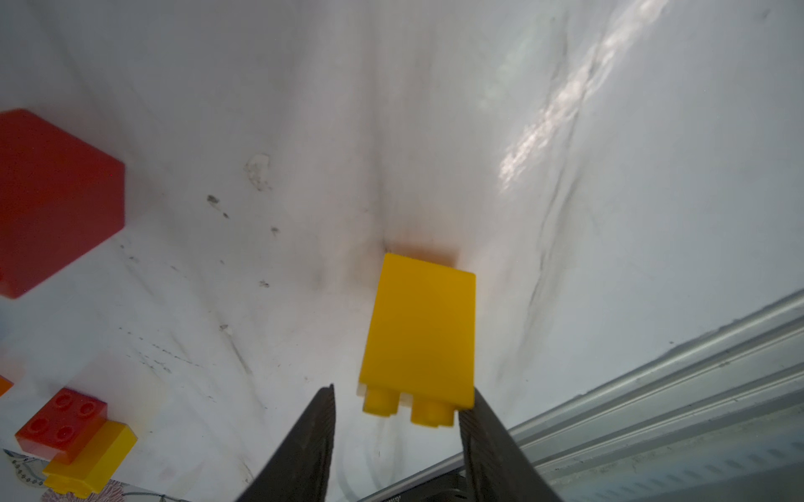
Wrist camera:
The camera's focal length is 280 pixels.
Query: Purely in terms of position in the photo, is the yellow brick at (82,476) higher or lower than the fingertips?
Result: The yellow brick at (82,476) is lower in the photo.
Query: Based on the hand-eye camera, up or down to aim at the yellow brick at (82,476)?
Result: To point straight at the yellow brick at (82,476), the robot's hand shifts in its camera picture down.
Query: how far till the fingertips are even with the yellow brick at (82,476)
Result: The forward offset of the yellow brick at (82,476) from the gripper's fingertips along the approach axis is 5.8 cm.
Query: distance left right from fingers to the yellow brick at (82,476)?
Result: The sideways correction needed to align the end effector with the yellow brick at (82,476) is 24.8 cm to the left.
